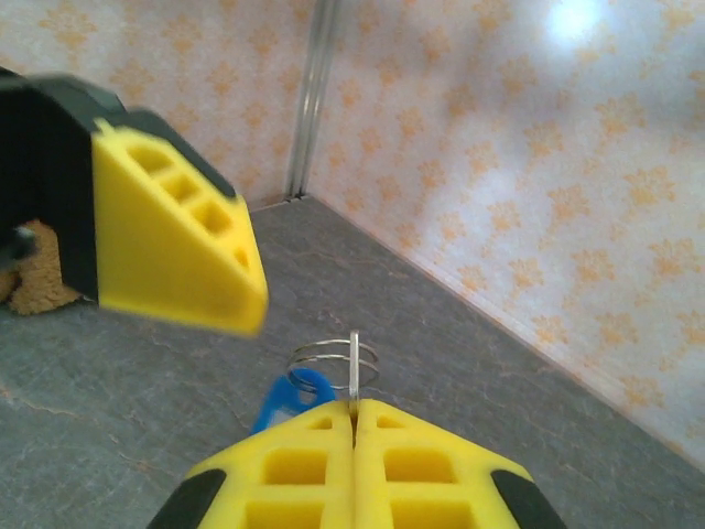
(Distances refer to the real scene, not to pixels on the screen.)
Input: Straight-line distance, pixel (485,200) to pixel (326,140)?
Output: Roughly 353 mm.
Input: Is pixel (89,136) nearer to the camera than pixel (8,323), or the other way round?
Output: Pixel (89,136).
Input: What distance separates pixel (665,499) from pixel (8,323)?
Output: Roughly 793 mm.
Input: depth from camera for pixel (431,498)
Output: Roughly 59 mm.
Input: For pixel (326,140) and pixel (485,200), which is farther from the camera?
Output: Pixel (326,140).
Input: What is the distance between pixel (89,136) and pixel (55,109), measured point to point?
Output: Roughly 12 mm.
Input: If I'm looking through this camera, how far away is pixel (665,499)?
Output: Roughly 506 mm.
